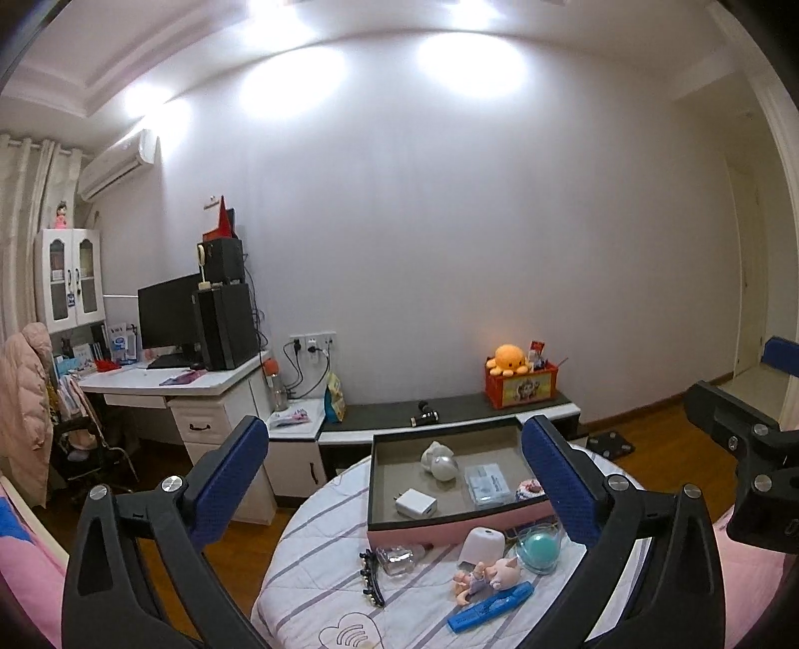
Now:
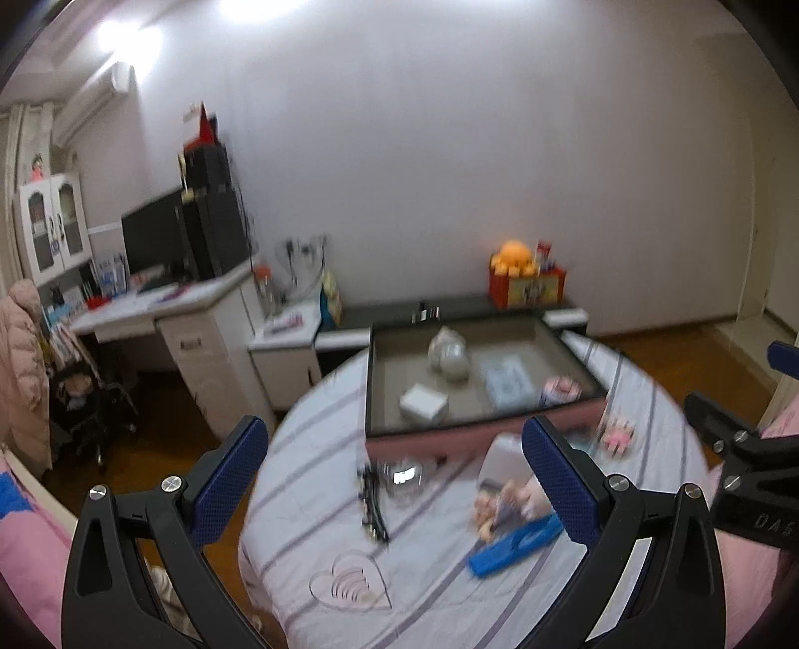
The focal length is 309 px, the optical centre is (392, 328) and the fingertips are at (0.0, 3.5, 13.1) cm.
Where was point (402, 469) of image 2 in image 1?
[397, 553]
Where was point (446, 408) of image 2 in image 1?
[435, 506]
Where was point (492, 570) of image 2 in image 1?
[467, 627]
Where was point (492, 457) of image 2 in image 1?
[469, 544]
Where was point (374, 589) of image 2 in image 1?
[371, 639]
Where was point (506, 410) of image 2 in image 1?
[485, 506]
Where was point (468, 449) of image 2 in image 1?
[451, 538]
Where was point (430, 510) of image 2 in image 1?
[418, 584]
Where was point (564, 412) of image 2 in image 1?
[535, 504]
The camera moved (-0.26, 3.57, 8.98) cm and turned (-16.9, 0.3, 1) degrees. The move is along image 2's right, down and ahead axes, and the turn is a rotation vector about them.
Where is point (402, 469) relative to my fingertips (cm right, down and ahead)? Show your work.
In image 1: (397, 553)
Lens distortion: too large to triangulate
Estimated depth ≈ 30.5 cm
Right of the camera ≈ 1.1 cm
Down from the camera ≈ 15.0 cm
Offset = (right, down, depth) - fingertips = (1.1, 15.0, 30.5) - (0.0, 3.5, 13.1) = (1.1, 11.5, 17.4) cm
Would the fingertips close on that exact spot? no
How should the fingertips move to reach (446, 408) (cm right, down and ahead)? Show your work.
In image 1: (435, 506)
Lens distortion: too large to triangulate
Estimated depth ≈ 36.6 cm
Right of the camera ≈ 6.7 cm
Down from the camera ≈ 9.8 cm
Offset = (right, down, depth) - fingertips = (6.7, 9.8, 36.6) - (0.0, 3.5, 13.1) = (6.7, 6.3, 23.5) cm
Would the fingertips close on that exact spot? no
